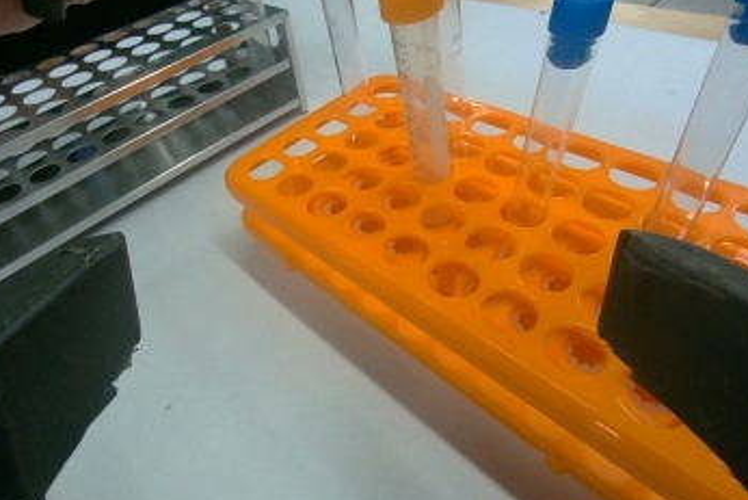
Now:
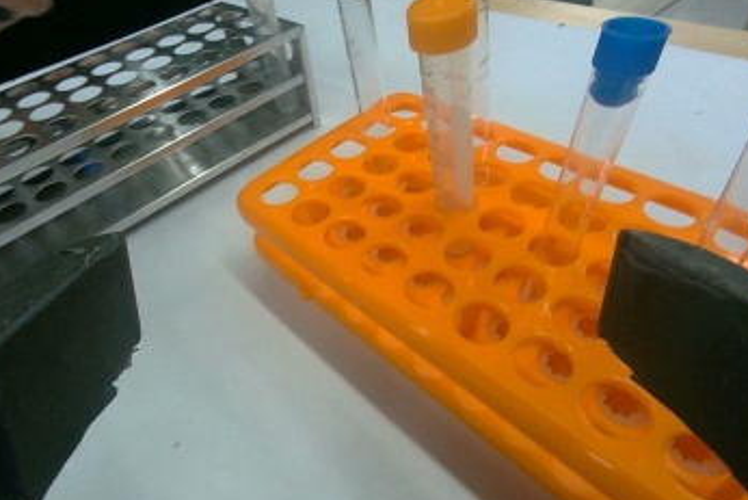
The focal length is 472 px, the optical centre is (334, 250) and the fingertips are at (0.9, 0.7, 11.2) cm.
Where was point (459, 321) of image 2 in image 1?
[436, 281]
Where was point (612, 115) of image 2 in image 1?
[569, 79]
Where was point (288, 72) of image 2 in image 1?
[274, 57]
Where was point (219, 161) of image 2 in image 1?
[209, 144]
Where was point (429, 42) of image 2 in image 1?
[399, 12]
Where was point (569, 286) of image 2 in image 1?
[537, 244]
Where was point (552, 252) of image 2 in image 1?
[521, 215]
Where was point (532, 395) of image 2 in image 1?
[501, 342]
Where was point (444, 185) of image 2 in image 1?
[420, 157]
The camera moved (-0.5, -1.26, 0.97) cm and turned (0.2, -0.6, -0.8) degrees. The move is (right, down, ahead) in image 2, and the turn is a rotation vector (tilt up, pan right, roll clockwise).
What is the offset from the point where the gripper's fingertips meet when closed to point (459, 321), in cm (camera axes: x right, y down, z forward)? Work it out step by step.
In image 1: (436, 281)
Lens distortion: small
With the camera's turn undone = (436, 281) rotated by (-0.2, 0.6, 0.8) degrees = (441, 284)
Parallax in y = 284 - 321 = -37 px
Pixels from centre = 284 - 250 = 34 px
Depth = (focal length * move down - pixels from centre * move ahead) / parallax = (472 * (-1.26) - 34 * 0.97) / (-37) = (-594.72 - 32.98) / (-37) = -627.7 / (-37) = 17.0 cm
Right of the camera = (x - centre x) * depth / focal length = (459 - 334) * 17.0 / 472 = 4.5 cm
Down from the camera = (y - centre y) * depth / focal length = (321 - 250) * 17.0 / 472 = 2.6 cm
Offset = (right, down, depth) - fingertips = (4.5, 2.6, 17.0) - (0.9, 0.7, 11.2) = (3.6, 1.9, 5.8) cm
Between the fingers? no
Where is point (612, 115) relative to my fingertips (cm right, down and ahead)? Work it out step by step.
In image 1: (569, 79)
Lens distortion: small
With the camera's turn undone = (569, 79) rotated by (-0.2, 0.6, 0.8) degrees = (577, 83)
Parallax in x = 577 - 612 = -35 px
Pixels from centre = 577 - 334 = 243 px
Depth = (focal length * move right - pixels from centre * move ahead) / parallax = (472 * (-0.5) - 243 * 0.97) / (-35) = (-236 - 235.71) / (-35) = -471.71 / (-35) = 13.5 cm
Right of the camera ~ 8.1 cm
Down from the camera ~ -3.9 cm
Offset = (right, down, depth) - fingertips = (8.1, -3.9, 13.5) - (0.9, 0.7, 11.2) = (7.2, -4.6, 2.3) cm
Between the fingers? no
